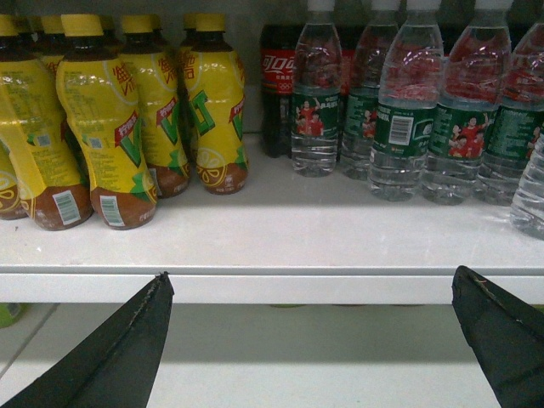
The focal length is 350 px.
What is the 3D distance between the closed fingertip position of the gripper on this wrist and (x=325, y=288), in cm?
22.3

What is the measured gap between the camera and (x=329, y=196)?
1.422 ft

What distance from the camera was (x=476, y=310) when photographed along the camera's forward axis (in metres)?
0.089

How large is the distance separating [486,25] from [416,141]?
0.126m

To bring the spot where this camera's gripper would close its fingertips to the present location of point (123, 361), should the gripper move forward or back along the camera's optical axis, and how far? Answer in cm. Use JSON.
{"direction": "back", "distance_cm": 2.8}

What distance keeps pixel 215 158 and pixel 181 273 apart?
149 millimetres

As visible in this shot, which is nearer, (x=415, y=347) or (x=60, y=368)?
(x=60, y=368)

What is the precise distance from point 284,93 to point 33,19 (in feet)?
0.953

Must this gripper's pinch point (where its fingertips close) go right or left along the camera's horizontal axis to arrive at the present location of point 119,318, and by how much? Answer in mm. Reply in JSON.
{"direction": "left", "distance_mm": 45}

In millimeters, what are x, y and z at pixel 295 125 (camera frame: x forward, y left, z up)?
(457, -22, 117)

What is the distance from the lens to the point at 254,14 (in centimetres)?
51.7

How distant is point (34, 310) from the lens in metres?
0.599

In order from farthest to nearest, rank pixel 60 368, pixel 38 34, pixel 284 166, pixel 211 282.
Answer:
pixel 284 166, pixel 38 34, pixel 211 282, pixel 60 368

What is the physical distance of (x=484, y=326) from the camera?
0.087 meters

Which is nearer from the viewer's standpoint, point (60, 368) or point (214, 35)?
point (60, 368)

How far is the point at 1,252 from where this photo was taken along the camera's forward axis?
0.334 m

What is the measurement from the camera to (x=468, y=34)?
339 millimetres

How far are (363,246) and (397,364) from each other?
0.267 meters

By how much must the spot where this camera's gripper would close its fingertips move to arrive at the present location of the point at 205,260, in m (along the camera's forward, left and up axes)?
(0.225, 0.078, -0.023)

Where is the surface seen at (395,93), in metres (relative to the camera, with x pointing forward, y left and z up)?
(0.362, -0.125, 0.128)

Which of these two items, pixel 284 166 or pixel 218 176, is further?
pixel 284 166

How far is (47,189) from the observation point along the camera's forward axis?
1.111ft

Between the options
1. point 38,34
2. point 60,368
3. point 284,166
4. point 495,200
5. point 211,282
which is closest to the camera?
point 60,368

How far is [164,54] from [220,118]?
0.089 meters

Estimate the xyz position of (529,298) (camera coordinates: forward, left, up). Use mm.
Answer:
(320, -238, -82)

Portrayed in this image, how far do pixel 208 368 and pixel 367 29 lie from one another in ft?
1.652

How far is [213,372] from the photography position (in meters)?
0.495
